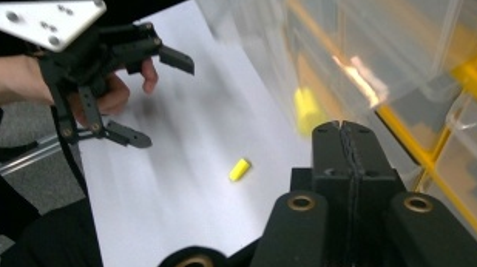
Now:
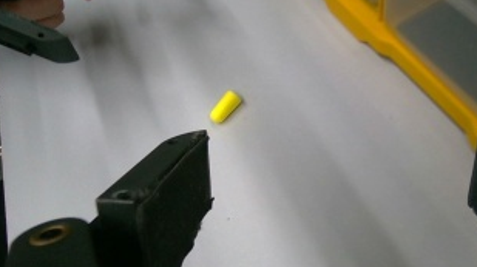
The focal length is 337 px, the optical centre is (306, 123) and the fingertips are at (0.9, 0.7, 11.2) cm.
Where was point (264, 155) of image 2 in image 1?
[264, 203]
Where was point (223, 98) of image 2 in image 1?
[237, 163]
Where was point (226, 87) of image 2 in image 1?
[240, 154]
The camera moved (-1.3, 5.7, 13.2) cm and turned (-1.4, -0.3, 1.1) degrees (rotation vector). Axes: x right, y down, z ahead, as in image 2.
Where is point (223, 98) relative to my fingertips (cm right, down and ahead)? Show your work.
Same point in image 1: (237, 163)
Lens distortion: small
Without the rotation = (237, 163) rotated by (1.4, 0.3, -1.1) degrees = (240, 156)
Disparity in y = 156 - 98 = 58 px
Pixels from centre = 156 - 123 = 33 px
Depth = (focal length * move down - pixels from centre * move ahead) / disparity = (337 * 5.7 - 33 * 13.2) / 58 = (1920.9 - 435.6) / 58 = 1485.3 / 58 = 25.6 cm
Right of the camera = (x - centre x) * depth / focal length = (223 - 306) * 25.6 / 337 = -6.3 cm
Down from the camera = (y - centre y) * depth / focal length = (98 - 123) * 25.6 / 337 = -1.9 cm
From the fingertips = (right, down, depth) - fingertips = (-6.3, -1.9, 25.6) - (0.9, 0.7, 11.2) = (-7.2, -2.6, 14.4) cm
Between the fingers? no
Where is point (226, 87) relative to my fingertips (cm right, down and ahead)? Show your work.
Same point in image 1: (240, 154)
Lens distortion: small
Without the rotation = (240, 154) rotated by (1.4, 0.3, -1.1) degrees = (242, 147)
Disparity in y = 147 - 87 = 60 px
Pixels from centre = 147 - 123 = 24 px
Depth = (focal length * move down - pixels from centre * move ahead) / disparity = (337 * 5.7 - 24 * 13.2) / 60 = (1920.9 - 316.8) / 60 = 1604.1 / 60 = 26.7 cm
Right of the camera = (x - centre x) * depth / focal length = (226 - 306) * 26.7 / 337 = -6.3 cm
Down from the camera = (y - centre y) * depth / focal length = (87 - 123) * 26.7 / 337 = -2.9 cm
From the fingertips = (right, down, depth) - fingertips = (-6.3, -2.9, 26.7) - (0.9, 0.7, 11.2) = (-7.2, -3.6, 15.5) cm
Between the fingers? no
